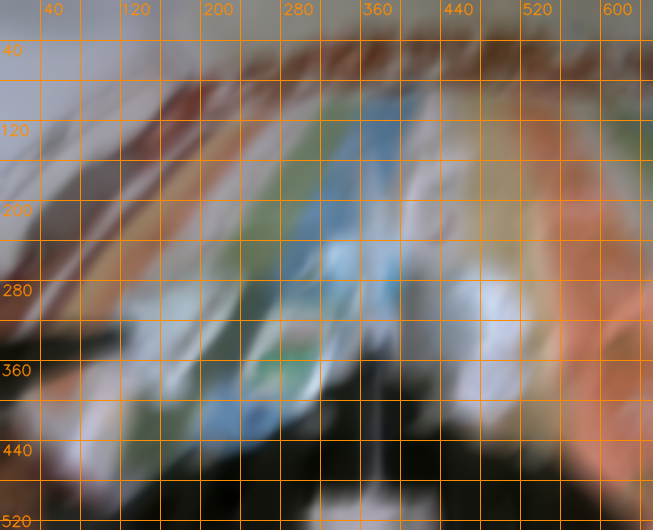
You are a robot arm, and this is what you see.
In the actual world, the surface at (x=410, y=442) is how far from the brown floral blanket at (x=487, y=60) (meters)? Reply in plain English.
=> That's roughly 0.959 metres.
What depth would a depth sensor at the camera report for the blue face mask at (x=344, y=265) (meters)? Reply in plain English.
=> I'd say 0.342 metres.
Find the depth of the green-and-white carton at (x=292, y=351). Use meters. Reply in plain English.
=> It's 0.306 metres away.
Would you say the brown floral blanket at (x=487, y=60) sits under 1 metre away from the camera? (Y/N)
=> Y
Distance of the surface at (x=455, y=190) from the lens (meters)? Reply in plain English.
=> The camera is 0.428 metres from the surface at (x=455, y=190).
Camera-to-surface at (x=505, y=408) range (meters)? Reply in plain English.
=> 0.233 metres, roughly.
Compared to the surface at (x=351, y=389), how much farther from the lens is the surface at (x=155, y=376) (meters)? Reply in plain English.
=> 0.156 metres.
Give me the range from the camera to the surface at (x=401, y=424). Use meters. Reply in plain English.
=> Close to 0.079 metres.
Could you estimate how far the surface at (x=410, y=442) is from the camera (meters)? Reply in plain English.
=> The surface at (x=410, y=442) sits about 0.074 metres away.
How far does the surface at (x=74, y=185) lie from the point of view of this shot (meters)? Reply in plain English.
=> 0.804 metres.
